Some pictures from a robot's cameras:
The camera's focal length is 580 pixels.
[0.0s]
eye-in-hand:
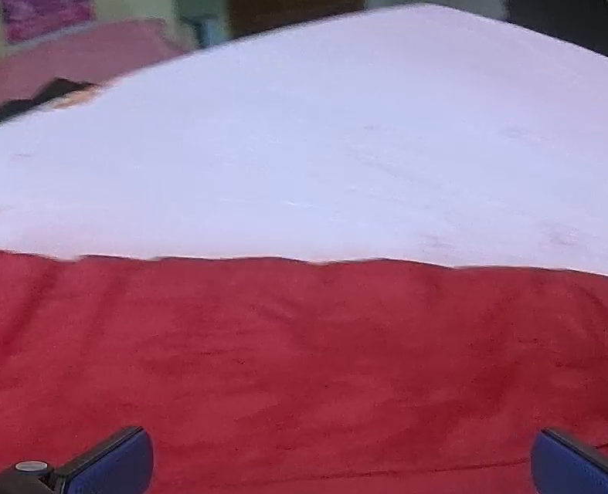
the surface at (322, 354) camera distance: 245 millimeters
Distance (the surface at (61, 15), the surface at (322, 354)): 2267 millimeters
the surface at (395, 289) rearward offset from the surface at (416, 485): 82 millimeters
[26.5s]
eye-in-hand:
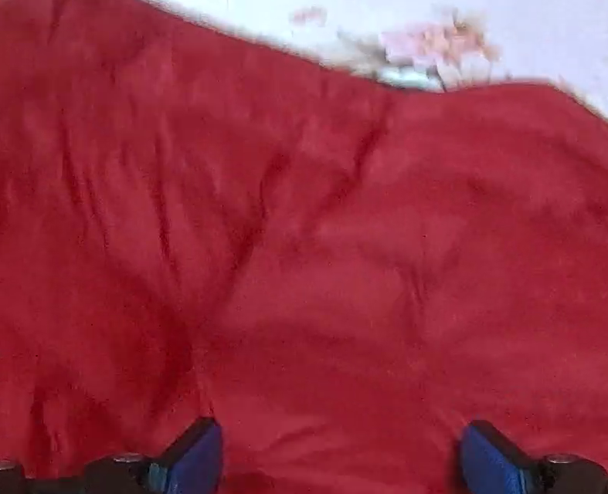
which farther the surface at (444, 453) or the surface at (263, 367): the surface at (263, 367)
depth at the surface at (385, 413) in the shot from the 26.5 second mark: 155 millimeters
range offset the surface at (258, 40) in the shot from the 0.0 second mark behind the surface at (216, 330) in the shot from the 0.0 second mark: 374 millimeters
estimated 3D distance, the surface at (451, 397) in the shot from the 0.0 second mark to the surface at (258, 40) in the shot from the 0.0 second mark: 527 millimeters
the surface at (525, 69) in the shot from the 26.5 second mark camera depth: 392 millimeters
